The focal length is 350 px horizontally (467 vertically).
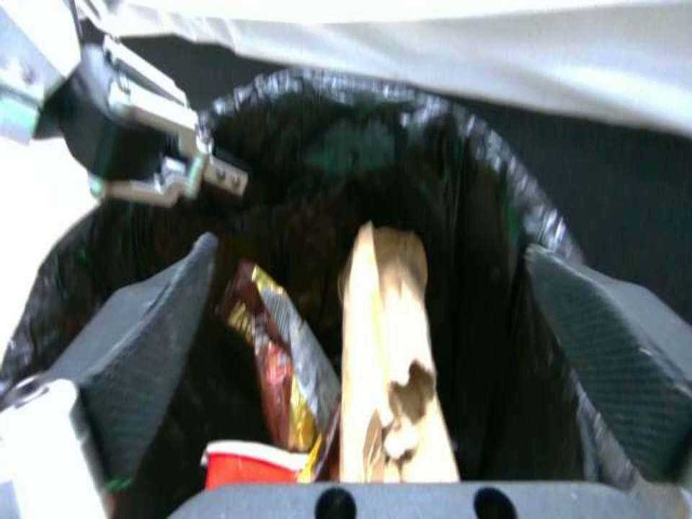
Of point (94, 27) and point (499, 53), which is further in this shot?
point (94, 27)

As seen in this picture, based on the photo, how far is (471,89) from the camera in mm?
293

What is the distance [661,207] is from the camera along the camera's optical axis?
264 millimetres

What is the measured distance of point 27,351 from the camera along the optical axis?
20.2 centimetres

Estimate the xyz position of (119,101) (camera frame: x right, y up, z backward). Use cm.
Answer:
(-10.3, 5.3, -15.6)

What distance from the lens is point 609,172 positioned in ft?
0.90

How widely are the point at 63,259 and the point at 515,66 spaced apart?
0.32 m

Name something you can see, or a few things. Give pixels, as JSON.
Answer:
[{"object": "brown paper bag", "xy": [386, 347]}, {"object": "dark snack wrapper", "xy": [281, 339]}]

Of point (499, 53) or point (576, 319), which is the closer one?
point (576, 319)

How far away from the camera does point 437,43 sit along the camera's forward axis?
275 millimetres

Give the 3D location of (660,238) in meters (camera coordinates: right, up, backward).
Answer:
(0.241, 0.012, -0.270)

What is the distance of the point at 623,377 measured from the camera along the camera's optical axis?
0.08m

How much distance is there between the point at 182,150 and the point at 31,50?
0.211 ft

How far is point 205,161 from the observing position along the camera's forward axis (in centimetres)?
19.8

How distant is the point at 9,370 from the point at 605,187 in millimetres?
416

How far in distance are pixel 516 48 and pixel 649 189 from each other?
13.1 centimetres

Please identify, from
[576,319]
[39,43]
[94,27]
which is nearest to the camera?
[576,319]

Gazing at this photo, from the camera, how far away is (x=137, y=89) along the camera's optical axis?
16.6 centimetres
